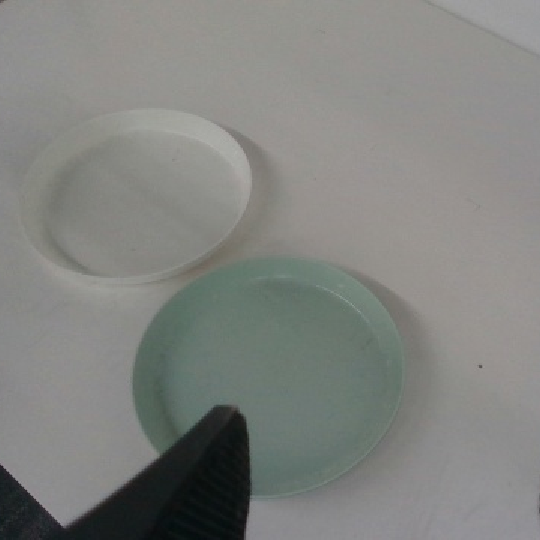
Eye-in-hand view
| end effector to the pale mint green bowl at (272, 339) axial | 14 in |
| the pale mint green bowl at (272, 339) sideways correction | Left 3 in |
